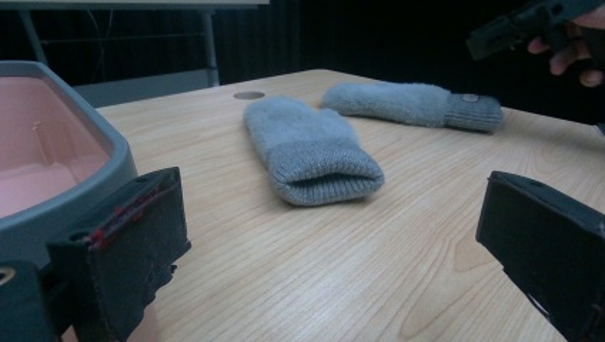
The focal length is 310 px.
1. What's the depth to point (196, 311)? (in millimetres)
152
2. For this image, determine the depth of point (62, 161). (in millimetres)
273
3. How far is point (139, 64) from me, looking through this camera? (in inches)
42.3
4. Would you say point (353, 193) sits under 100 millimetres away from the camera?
nope
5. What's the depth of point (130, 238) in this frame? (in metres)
0.064
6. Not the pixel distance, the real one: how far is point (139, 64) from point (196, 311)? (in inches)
45.1
